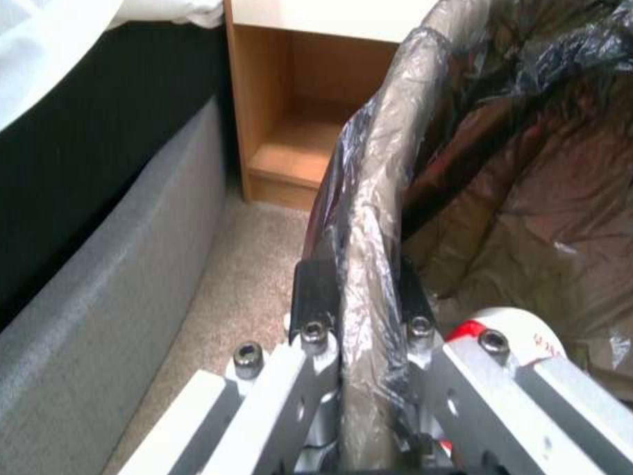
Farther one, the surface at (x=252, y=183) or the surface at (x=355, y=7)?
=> surface at (x=252, y=183)
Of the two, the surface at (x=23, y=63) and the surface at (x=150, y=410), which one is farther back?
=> surface at (x=150, y=410)
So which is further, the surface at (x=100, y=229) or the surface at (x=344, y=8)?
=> surface at (x=344, y=8)
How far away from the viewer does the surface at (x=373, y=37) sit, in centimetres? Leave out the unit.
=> 51.7
